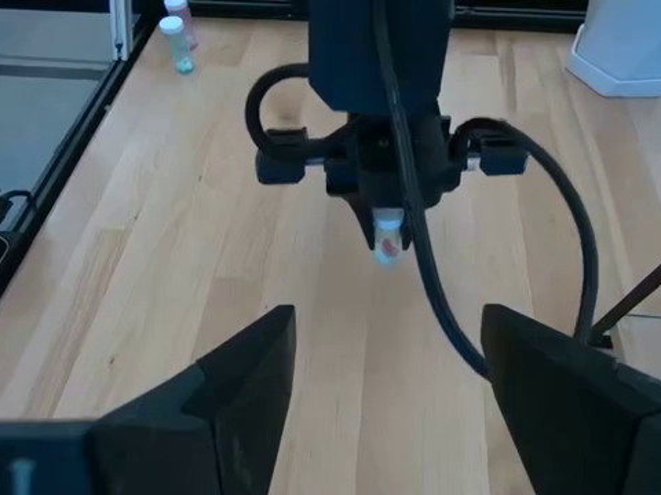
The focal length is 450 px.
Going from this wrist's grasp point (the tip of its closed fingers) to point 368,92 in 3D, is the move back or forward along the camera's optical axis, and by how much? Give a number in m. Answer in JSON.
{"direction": "forward", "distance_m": 0.088}

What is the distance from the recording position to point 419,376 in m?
0.353

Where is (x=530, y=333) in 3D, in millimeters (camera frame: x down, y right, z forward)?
(17, 39, 85)

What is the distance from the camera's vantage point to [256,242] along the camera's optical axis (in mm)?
429

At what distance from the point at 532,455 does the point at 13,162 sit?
2.013 meters

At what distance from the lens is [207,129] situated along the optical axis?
0.516 meters

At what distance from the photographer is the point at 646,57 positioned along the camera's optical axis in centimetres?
47.2

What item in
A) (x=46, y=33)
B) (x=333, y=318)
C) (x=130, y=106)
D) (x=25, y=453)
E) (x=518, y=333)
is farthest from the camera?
(x=46, y=33)

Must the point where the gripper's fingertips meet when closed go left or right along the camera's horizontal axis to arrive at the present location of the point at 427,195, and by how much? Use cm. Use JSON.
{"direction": "right", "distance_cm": 4.1}

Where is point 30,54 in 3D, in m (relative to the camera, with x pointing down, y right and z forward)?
(-0.877, -1.357, 2.050)

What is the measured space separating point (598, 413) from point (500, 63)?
0.588m

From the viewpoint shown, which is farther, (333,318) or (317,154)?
(333,318)

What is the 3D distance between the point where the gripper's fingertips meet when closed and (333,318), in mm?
278

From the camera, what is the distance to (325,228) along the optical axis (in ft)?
1.422

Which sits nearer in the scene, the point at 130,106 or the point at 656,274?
the point at 656,274

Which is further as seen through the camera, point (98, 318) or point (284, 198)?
point (284, 198)

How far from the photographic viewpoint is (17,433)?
3.5 centimetres

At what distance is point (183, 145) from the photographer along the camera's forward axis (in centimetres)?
50.4

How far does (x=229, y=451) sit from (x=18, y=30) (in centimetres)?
277.7

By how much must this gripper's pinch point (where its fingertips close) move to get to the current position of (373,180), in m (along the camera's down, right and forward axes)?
(-0.055, 0.010, 0.143)

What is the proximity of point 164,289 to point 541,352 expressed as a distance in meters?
0.377

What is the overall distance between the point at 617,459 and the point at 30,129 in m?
2.137

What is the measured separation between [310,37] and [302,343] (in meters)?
0.251

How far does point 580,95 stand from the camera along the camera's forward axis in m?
0.524

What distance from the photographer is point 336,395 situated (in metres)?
0.348

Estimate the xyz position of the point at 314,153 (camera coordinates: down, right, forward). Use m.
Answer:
(-0.062, -0.010, 0.297)

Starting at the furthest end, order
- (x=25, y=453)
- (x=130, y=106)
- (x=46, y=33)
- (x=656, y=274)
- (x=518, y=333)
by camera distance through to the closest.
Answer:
(x=46, y=33), (x=130, y=106), (x=656, y=274), (x=518, y=333), (x=25, y=453)
